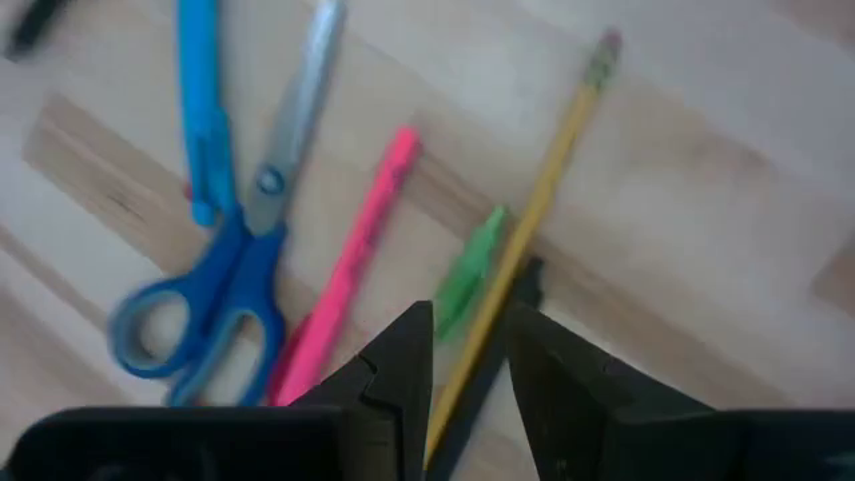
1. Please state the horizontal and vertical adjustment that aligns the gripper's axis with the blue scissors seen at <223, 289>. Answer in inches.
3.9 in to the left and 1.1 in down
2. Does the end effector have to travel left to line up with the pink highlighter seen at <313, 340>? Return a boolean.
True
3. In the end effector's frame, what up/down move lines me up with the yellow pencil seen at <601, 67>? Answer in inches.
2.4 in up
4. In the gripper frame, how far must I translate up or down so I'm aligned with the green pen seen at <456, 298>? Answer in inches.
1.0 in down
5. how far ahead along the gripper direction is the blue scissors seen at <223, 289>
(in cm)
6.9 cm
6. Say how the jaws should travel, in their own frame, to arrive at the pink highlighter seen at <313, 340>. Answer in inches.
2.3 in to the left, 1.7 in down and 2.2 in forward
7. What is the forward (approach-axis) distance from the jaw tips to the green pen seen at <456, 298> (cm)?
5.7 cm
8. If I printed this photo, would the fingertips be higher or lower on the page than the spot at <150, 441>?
Higher
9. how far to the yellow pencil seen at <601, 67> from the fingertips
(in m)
0.112 m
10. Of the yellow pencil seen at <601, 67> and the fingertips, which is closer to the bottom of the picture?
The fingertips
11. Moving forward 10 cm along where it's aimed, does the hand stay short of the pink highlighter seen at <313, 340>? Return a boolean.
False
